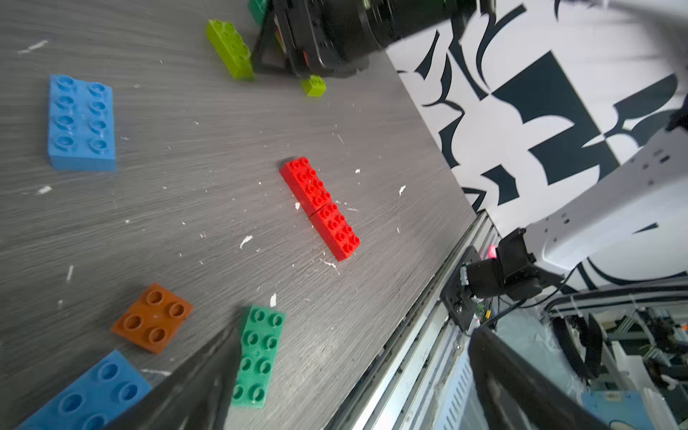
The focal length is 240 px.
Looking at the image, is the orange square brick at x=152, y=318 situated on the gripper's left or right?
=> Looks like left.
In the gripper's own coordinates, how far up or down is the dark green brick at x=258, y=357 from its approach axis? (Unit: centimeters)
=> Go 9.7 cm down.
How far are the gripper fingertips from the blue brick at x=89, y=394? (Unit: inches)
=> I'd put it at 5.9 in.
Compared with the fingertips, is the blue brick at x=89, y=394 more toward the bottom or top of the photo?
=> The blue brick at x=89, y=394 is closer to the bottom edge than the fingertips.
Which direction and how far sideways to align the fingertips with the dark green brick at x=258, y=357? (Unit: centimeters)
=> 7.2 cm left, approximately.
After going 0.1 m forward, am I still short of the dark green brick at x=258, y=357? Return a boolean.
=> False
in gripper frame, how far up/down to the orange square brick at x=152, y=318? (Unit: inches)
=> Move the gripper 1.8 in down.
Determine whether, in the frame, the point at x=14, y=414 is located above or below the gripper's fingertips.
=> The point at x=14, y=414 appears below the gripper's fingertips in the frame.
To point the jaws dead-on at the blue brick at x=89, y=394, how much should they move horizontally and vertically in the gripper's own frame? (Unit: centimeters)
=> Move the gripper 14.0 cm left and 5.4 cm down.
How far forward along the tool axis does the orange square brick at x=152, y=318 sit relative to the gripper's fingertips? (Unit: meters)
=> About 0.049 m.
